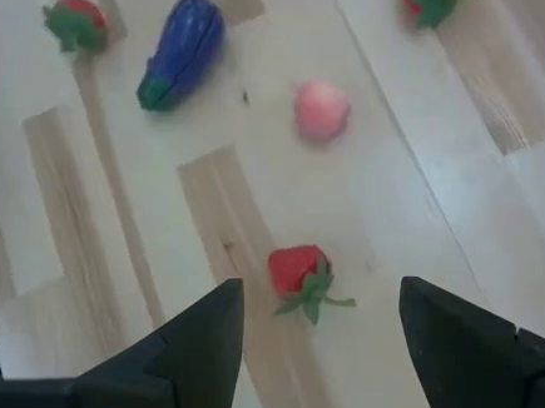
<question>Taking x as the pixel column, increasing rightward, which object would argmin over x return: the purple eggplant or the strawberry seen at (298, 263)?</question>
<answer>the purple eggplant</answer>
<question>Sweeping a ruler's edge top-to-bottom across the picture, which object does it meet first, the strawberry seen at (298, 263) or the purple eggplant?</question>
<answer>the purple eggplant</answer>
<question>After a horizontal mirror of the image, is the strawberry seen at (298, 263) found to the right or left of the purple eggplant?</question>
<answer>left</answer>
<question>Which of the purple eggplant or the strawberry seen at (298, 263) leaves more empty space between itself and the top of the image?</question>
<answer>the strawberry</answer>
